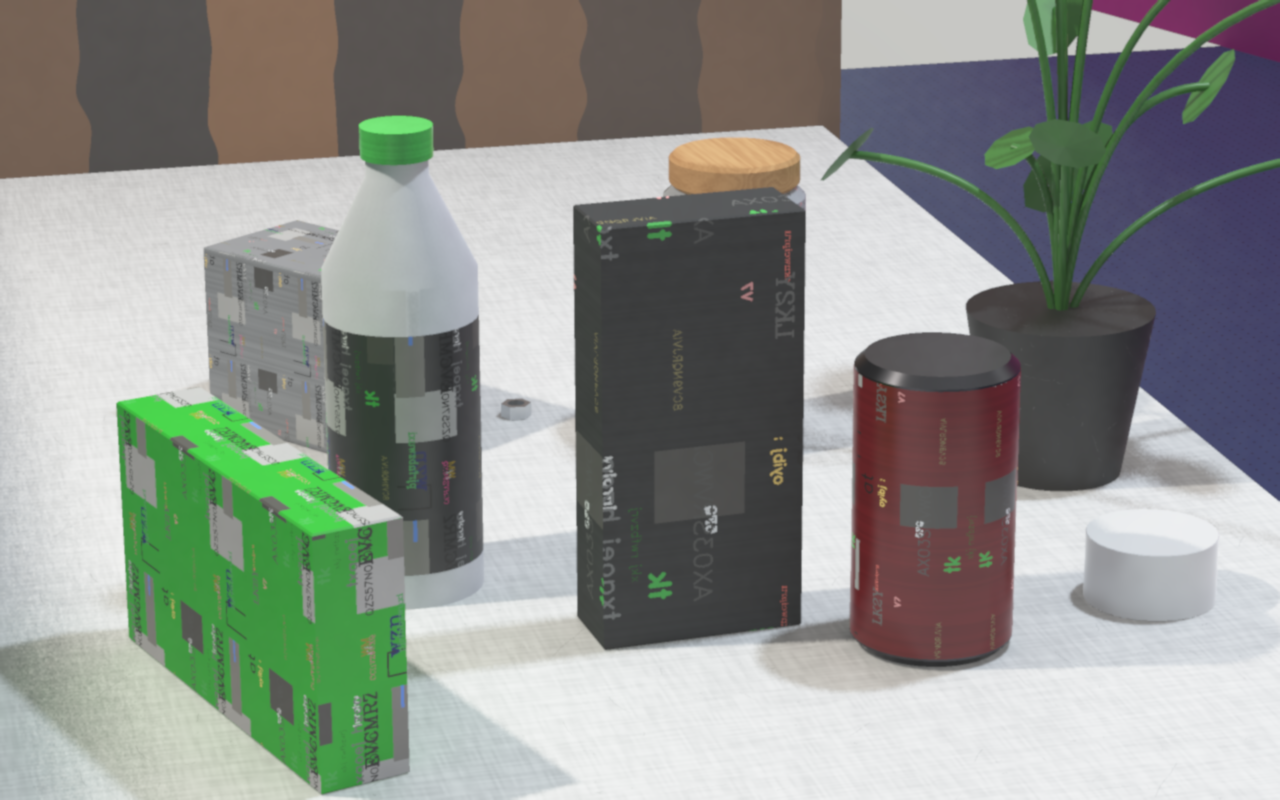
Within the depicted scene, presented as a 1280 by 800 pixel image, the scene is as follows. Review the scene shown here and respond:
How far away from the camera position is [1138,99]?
1.536 metres

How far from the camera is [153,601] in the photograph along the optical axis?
139.5 cm

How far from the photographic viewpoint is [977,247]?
520.3cm

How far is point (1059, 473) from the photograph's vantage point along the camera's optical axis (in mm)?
1583

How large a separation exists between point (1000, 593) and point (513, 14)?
86.0 cm

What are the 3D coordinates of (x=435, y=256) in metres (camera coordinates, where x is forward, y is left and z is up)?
(1.417, 0.083, 0.058)

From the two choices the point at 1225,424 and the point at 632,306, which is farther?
the point at 1225,424

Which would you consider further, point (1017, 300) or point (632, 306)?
point (1017, 300)

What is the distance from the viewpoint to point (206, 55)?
6.966ft

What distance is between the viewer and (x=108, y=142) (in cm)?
212.5

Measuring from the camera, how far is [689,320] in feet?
4.524

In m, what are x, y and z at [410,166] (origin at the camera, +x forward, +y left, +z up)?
(1.416, 0.093, 0.095)

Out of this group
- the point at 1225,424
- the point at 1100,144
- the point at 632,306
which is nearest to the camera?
the point at 632,306

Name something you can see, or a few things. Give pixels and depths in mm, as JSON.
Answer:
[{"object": "box", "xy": [266, 586], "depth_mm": 1293}, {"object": "can", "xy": [934, 498], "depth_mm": 1367}]

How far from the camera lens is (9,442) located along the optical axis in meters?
1.657

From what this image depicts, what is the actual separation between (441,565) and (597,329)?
0.141m

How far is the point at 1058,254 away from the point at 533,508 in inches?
10.36

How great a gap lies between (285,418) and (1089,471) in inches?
14.90
